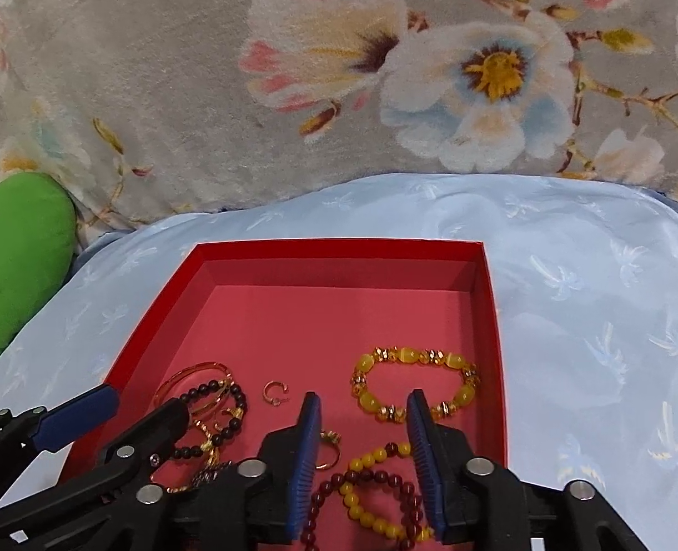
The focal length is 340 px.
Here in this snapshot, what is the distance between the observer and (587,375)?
182mm

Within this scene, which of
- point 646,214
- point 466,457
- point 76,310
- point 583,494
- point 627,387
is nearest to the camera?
point 583,494

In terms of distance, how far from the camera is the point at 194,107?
0.346 metres

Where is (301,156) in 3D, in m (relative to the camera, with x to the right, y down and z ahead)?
(-0.047, -0.145, 0.401)

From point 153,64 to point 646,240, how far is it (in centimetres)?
55.2

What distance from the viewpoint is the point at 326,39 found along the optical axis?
0.285m

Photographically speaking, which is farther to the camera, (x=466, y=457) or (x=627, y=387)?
(x=627, y=387)

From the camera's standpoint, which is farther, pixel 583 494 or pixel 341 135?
pixel 341 135

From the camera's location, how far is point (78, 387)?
24.1 cm

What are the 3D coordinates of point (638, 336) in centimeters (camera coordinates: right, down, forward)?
(23.7, 4.0, 19.3)

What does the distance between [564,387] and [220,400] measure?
230mm

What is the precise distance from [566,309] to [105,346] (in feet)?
1.349

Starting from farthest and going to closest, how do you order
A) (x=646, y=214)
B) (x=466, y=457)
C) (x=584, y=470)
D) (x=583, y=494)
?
(x=646, y=214) → (x=584, y=470) → (x=466, y=457) → (x=583, y=494)

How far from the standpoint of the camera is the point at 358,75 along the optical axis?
31.6 centimetres

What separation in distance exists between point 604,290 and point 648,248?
0.082 m

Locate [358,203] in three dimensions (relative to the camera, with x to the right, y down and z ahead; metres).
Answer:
(0.019, -0.073, 0.342)

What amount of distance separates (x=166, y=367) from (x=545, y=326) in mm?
294

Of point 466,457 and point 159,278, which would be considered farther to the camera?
point 159,278

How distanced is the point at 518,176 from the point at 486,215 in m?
0.124

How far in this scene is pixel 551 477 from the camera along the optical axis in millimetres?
139

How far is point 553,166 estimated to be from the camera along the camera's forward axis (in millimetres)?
359

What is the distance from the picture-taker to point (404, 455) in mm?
168

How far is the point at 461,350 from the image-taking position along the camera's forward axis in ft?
0.719
